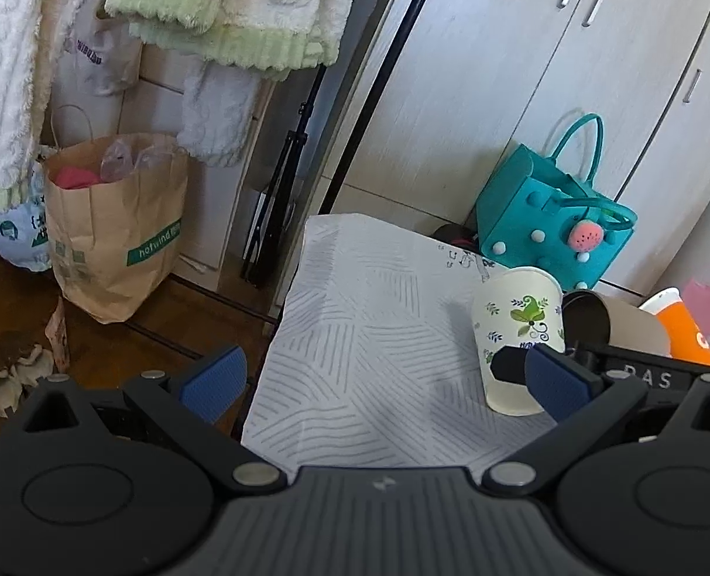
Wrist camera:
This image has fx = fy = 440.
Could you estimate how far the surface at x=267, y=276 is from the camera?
The depth is 1287 mm.
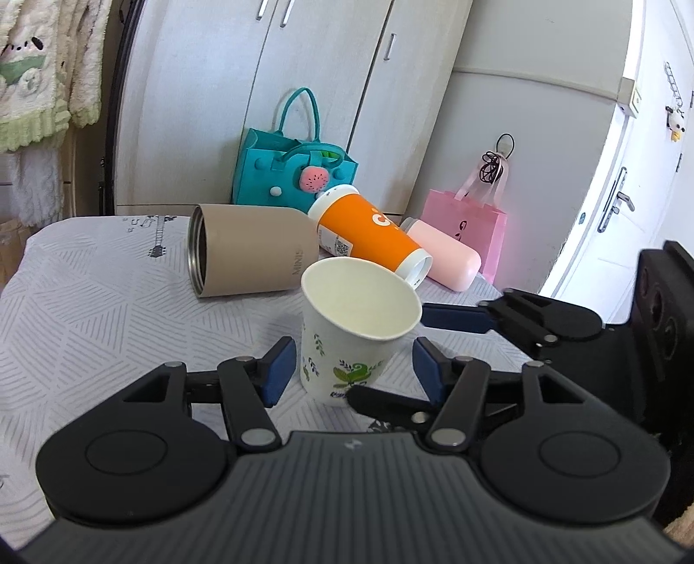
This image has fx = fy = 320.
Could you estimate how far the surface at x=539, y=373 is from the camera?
The depth is 84 mm.
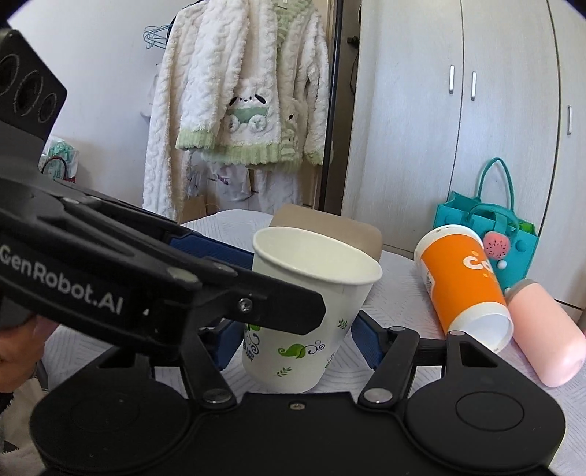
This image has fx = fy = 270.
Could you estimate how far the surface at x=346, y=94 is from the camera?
The depth is 1016 mm.
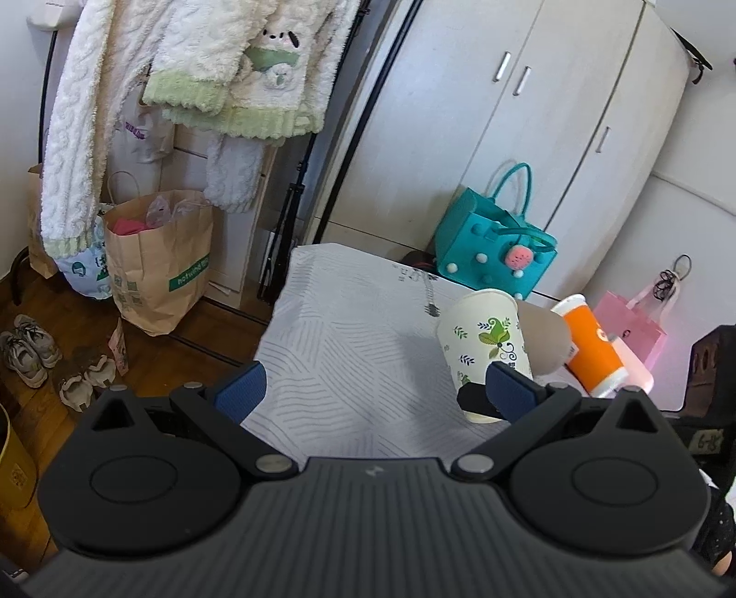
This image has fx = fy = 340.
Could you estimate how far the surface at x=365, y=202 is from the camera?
The depth is 931 mm.
